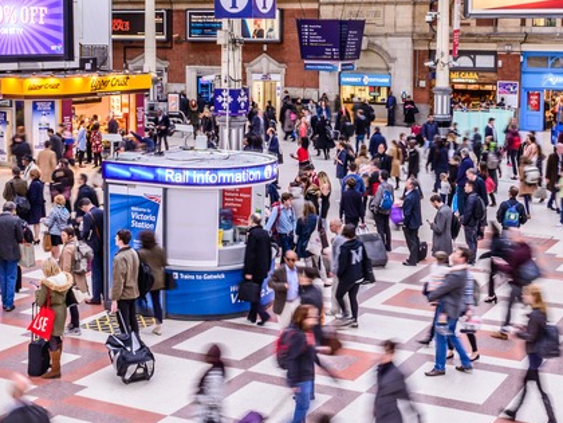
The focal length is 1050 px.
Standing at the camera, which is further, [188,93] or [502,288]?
[188,93]

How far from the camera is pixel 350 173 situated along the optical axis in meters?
20.9

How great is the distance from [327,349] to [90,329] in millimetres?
4878

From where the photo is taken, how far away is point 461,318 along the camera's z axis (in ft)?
42.3

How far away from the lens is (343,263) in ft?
45.0

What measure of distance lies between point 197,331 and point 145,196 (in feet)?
6.44

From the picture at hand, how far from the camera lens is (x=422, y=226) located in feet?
71.3

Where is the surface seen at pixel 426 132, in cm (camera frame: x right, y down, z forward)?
(448, -243, 3213)

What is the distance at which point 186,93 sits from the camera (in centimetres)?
5133

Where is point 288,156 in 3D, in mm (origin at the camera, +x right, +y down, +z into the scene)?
(244, -1753, 33542)

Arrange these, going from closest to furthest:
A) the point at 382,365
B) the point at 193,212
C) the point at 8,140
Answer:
the point at 382,365, the point at 193,212, the point at 8,140

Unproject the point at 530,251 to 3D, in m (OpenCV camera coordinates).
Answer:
(3.18, 0.52, 13.33)

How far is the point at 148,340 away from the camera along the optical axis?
44.1 feet

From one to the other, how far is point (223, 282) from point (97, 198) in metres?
3.93

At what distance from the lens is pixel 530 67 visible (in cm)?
4368

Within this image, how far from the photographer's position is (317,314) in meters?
9.98

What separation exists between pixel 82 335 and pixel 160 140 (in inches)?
869

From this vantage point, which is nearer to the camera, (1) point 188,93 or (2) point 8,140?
(2) point 8,140

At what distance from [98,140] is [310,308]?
2157cm

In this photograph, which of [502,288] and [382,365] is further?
[502,288]

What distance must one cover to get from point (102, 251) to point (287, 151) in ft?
68.2

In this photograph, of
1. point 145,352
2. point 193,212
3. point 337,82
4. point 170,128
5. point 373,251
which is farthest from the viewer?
point 337,82

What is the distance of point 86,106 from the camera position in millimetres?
32799
